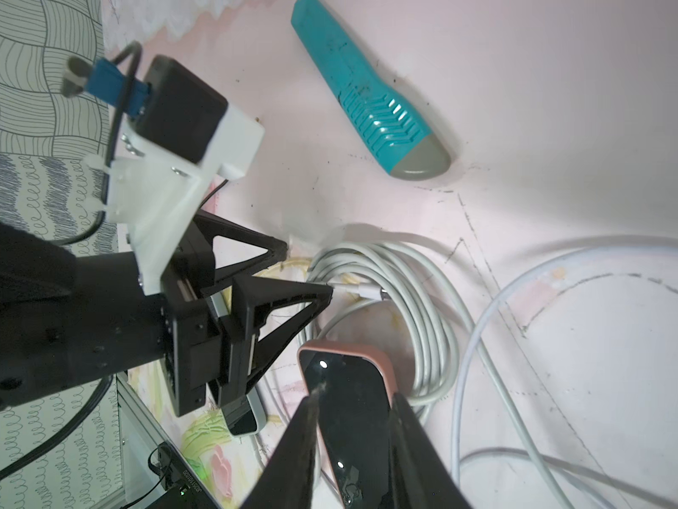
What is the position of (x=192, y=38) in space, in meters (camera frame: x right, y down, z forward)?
(-0.152, -0.209, 0.297)

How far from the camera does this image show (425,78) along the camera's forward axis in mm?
162

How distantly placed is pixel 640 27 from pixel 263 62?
23.6cm

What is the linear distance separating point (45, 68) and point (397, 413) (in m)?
0.651

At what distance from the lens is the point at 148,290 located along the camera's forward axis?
14.0 cm

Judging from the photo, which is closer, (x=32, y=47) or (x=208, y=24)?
(x=208, y=24)

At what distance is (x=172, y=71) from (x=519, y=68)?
0.508 ft

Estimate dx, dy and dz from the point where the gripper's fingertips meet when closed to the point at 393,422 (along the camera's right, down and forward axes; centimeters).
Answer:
(1.2, -0.3, -1.2)

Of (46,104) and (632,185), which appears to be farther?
(46,104)

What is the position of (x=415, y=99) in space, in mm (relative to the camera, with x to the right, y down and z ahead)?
(46, -86, 167)

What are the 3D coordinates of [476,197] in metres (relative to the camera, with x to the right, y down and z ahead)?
(0.076, -0.029, 0.154)

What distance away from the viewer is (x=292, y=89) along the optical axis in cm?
22.3

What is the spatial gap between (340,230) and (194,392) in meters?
0.129

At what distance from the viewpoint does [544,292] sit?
14.1cm

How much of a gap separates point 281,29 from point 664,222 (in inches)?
10.29

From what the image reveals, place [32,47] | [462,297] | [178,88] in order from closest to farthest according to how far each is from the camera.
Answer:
[178,88], [462,297], [32,47]

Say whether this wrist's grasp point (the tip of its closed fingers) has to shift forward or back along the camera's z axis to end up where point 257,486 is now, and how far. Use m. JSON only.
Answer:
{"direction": "back", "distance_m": 0.033}

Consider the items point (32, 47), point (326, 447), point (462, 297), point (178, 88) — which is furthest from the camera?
point (32, 47)

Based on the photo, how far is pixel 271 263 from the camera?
0.788 feet

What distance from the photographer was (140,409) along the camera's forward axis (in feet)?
1.796

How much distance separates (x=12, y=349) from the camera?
4.53 inches

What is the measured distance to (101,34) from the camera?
0.474m

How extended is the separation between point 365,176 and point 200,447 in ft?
1.403

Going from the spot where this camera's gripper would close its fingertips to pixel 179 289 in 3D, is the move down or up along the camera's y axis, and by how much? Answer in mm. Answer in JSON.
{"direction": "up", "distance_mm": 34}

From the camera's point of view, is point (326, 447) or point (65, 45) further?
point (65, 45)

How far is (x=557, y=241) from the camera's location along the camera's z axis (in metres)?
0.135

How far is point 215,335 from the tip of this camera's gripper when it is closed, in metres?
0.079
